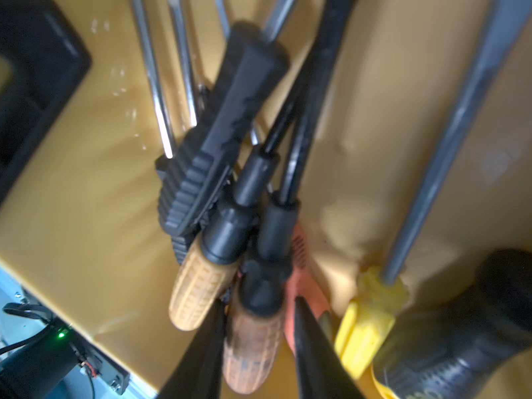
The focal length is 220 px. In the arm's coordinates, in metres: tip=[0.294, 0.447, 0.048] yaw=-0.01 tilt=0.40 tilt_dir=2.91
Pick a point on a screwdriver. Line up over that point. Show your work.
Screwdriver: pixel (254, 345)
Where the gripper would land: (251, 322)
Error right in the image ≈ 0.005 m
Error up in the image ≈ 0.005 m, ignoring height (the point only appears below the landing spot because of the viewpoint)
Image right, in the arm's axes = (cos(yaw), sin(yaw)) = (cos(-0.01), sin(-0.01)) = (1.000, -0.010)
Image up, in the arm's axes = (-sin(yaw), cos(yaw)) = (0.010, 1.000)
Move = error right * image right + error up * image up = 0.005 * (1.000, -0.010) + 0.005 * (0.010, 1.000) = (0.005, 0.005) m
Target = tip + move = (0.294, 0.447) + (0.005, 0.005) = (0.299, 0.452) m
Distance to move = sqrt(0.005^2 + 0.005^2) = 0.007 m
Lined up already (within 0.02 m)? 0.007 < 0.02, so yes
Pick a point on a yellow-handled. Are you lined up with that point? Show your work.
Yellow-handled: pixel (364, 331)
Where the gripper would land: (251, 322)
Error right in the image ≈ 0.044 m
Error up in the image ≈ -0.001 m
Image right, in the arm's axes = (cos(yaw), sin(yaw)) = (cos(-0.01), sin(-0.01)) = (1.000, -0.010)
Image up, in the arm's axes = (-sin(yaw), cos(yaw)) = (0.010, 1.000)
Move = error right * image right + error up * image up = 0.044 * (1.000, -0.010) + (-0.001) * (0.010, 1.000) = (0.044, -0.001) m
Target = tip + move = (0.294, 0.447) + (0.044, -0.001) = (0.338, 0.446) m
Distance to move = sqrt(0.044^2 + (-0.001)^2) = 0.044 m
Lined up (within 0.02 m)? 0.044 >= 0.02, so no
